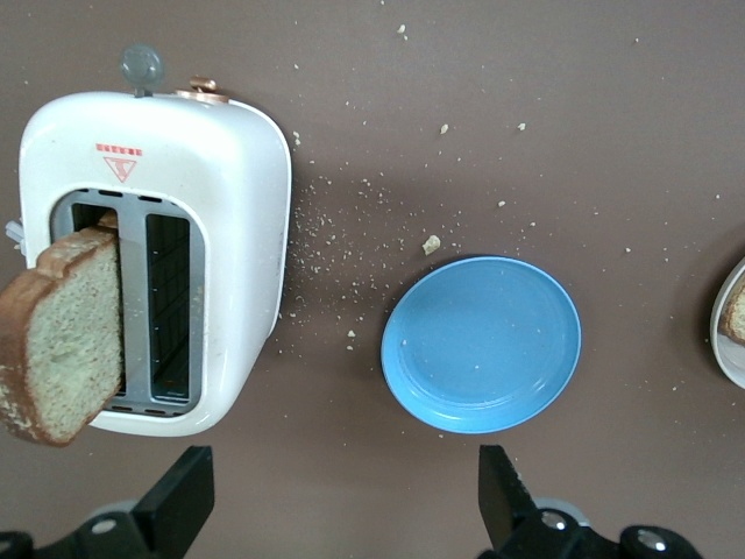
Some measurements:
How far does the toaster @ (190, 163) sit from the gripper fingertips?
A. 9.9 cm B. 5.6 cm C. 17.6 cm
C. 17.6 cm
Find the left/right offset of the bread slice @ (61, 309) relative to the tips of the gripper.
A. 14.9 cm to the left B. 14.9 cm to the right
A. 14.9 cm to the left
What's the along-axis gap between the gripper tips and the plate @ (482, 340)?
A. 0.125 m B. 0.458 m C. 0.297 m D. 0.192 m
C. 0.297 m
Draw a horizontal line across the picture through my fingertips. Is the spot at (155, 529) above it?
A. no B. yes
A. no
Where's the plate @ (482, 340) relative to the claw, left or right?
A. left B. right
B. right
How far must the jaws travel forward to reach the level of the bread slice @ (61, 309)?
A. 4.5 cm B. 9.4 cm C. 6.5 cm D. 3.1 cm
C. 6.5 cm
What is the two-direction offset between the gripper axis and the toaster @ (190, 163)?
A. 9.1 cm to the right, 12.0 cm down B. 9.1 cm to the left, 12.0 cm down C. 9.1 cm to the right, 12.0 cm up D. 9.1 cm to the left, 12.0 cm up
D. 9.1 cm to the left, 12.0 cm up
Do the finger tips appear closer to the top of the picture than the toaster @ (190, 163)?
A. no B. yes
A. no
